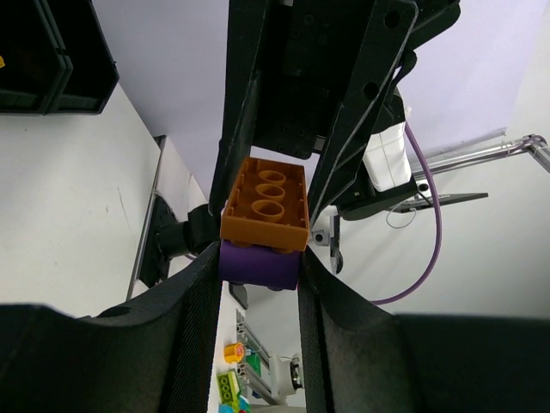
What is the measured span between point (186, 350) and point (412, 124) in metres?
0.90

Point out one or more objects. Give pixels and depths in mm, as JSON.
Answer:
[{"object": "purple brick", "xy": [259, 264], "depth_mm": 129}, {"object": "orange brick", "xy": [265, 200], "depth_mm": 138}]

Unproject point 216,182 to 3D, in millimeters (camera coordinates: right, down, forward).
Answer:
(-30, -14, 177)

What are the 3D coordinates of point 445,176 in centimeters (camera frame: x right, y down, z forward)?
(56.1, -10.4, 109.3)

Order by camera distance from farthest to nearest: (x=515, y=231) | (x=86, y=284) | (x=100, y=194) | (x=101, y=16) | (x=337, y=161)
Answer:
(x=515, y=231) → (x=101, y=16) → (x=100, y=194) → (x=86, y=284) → (x=337, y=161)

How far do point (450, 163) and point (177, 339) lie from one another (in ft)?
3.32

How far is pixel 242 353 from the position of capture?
0.90 meters

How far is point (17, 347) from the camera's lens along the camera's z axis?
0.112 ft

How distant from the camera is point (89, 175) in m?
0.49

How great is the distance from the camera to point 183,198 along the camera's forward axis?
802 millimetres

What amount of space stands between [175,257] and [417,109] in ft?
2.19

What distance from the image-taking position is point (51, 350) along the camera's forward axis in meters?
0.04

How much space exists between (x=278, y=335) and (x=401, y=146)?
1.67m

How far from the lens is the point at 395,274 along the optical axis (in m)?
1.57

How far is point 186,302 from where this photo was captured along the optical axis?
8.4 cm

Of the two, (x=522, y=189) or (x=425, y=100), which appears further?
(x=522, y=189)

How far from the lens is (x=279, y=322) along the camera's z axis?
1.77 meters

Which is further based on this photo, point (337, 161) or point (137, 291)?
point (137, 291)
